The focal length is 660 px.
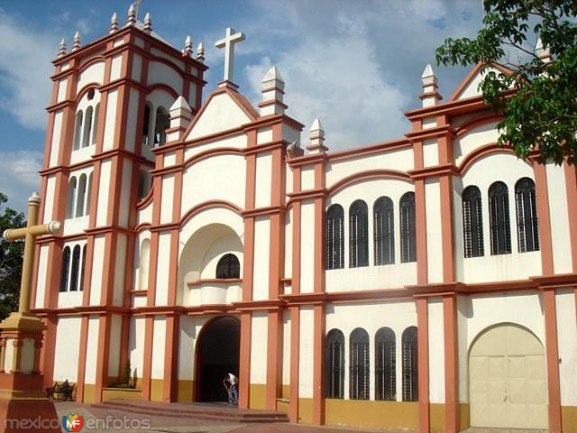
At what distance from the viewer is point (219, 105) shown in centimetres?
2247

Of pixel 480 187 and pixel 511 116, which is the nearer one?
pixel 511 116

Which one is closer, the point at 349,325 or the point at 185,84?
the point at 349,325

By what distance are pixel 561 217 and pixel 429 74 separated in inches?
206

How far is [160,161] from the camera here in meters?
23.6

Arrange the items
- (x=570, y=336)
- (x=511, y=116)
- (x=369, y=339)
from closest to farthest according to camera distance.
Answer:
(x=511, y=116), (x=570, y=336), (x=369, y=339)

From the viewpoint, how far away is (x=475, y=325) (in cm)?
1558

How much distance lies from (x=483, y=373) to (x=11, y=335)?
405 inches

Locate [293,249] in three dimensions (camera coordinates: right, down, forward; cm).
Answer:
(14, 95, 1889)

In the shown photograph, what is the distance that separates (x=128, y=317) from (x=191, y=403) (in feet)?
14.7

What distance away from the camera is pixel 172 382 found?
2114 centimetres

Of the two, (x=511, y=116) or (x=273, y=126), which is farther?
(x=273, y=126)

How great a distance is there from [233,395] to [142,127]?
11.2 metres

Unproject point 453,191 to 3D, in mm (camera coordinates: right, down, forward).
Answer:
(4148, -622, 16453)

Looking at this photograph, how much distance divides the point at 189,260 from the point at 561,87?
1462 cm

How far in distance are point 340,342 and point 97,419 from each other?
7.14 metres

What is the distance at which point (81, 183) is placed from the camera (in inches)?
1031

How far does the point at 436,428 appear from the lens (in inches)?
603

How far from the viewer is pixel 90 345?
77.1 ft

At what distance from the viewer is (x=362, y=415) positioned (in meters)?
16.8

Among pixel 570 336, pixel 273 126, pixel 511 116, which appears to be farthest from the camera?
pixel 273 126

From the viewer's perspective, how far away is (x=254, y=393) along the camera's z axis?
1905cm

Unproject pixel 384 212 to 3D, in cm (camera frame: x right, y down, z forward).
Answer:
(260, -11, 1775)
